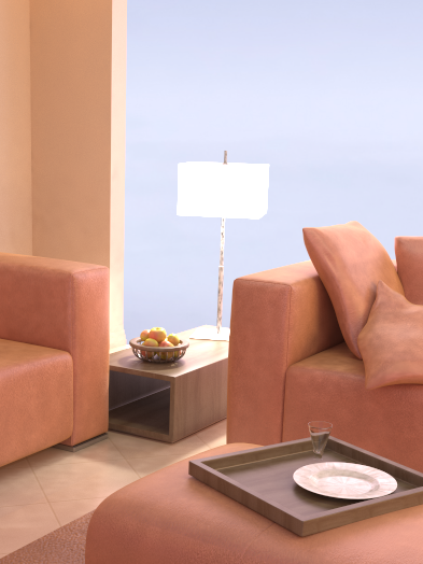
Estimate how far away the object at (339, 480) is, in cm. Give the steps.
Edges: (293, 474), (397, 486)
True size ≈ 24.3 cm
Size in pixels = √((397 - 293)² + (486 - 474)²) = 105 px
Focal length ≈ 950 px
Depth = focal length × true size / size in pixels = 950 × 24.3 / 105 = 219.9 cm
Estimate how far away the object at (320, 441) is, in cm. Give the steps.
Edges: (326, 421), (316, 456)
True size ≈ 9.1 cm
Size in pixels = √((326 - 316)² + (456 - 421)²) = 36 px
Depth = focal length × true size / size in pixels = 950 × 9.1 / 36 = 240.1 cm
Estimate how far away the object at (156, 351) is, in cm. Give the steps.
Edges: (129, 345), (187, 348)
True size ≈ 22.9 cm
Size in pixels = √((187 - 129)² + (348 - 345)²) = 58 px
Depth = focal length × true size / size in pixels = 950 × 22.9 / 58 = 375.1 cm
